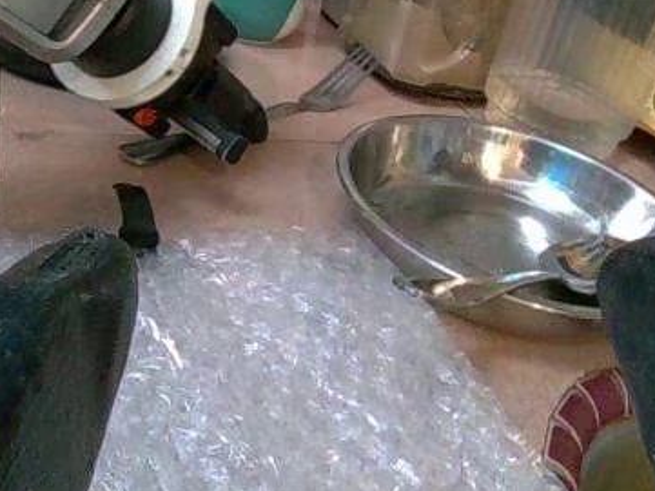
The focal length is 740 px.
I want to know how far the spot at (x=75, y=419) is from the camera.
7.5 cm
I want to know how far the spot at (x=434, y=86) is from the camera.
46.4 cm
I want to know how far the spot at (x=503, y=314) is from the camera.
25.9 cm
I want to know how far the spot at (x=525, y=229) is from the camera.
34.4 cm
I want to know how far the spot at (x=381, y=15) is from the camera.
46.5 cm
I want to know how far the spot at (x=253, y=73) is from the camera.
45.4 cm
